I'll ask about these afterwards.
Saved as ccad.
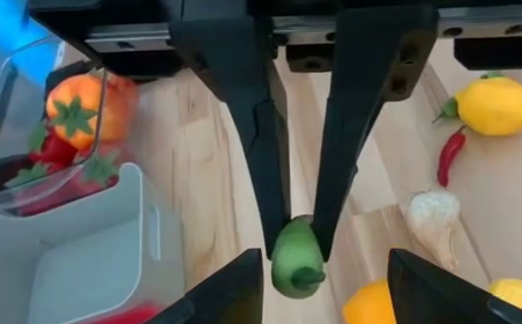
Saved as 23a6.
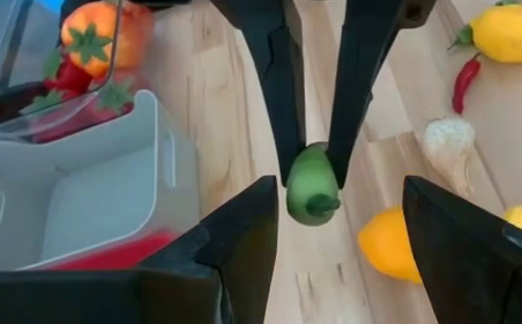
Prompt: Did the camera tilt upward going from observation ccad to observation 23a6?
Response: No

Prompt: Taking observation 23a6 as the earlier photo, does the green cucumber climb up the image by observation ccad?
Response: No

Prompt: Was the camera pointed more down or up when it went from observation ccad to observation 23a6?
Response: Down

